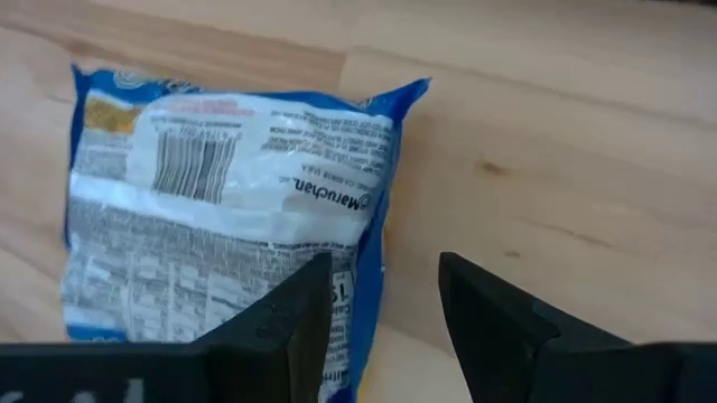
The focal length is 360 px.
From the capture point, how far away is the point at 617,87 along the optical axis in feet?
0.38

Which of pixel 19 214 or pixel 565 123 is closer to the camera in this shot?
pixel 565 123

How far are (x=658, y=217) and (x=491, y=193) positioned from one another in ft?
0.17

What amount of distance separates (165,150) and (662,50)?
16.4 cm

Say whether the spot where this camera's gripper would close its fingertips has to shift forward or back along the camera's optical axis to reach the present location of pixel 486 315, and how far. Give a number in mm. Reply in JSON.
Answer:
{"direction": "back", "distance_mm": 33}

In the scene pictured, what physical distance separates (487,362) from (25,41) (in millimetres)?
269

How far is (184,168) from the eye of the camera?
11.7 cm

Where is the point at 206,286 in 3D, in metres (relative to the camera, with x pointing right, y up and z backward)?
(-0.047, -0.026, -0.114)

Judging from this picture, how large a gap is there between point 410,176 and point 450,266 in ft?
0.16

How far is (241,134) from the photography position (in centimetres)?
11.3

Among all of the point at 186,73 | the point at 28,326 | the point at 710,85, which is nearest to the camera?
the point at 710,85

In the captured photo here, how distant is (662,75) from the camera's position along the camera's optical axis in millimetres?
113

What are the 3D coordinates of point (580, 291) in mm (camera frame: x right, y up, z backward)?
(74, -29, -118)

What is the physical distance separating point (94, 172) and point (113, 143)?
0.01 meters

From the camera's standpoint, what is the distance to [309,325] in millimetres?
72

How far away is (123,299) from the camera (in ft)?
0.42

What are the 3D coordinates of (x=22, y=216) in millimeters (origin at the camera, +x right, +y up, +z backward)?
(-178, -7, -192)

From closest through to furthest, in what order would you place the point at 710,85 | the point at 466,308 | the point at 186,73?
the point at 466,308 → the point at 710,85 → the point at 186,73

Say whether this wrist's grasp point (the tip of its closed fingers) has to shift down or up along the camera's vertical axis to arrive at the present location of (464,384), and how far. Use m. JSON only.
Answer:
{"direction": "down", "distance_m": 0.045}

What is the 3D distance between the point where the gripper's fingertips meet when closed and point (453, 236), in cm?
3.2

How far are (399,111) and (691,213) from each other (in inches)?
3.74

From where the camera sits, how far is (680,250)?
110mm

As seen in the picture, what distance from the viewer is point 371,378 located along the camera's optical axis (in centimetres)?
13.6

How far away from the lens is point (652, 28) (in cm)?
11.4

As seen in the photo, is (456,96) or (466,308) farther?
(456,96)

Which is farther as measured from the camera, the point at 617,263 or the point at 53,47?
the point at 53,47

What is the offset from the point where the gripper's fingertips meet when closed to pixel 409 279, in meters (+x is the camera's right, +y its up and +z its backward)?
(0.009, -0.009, -0.024)
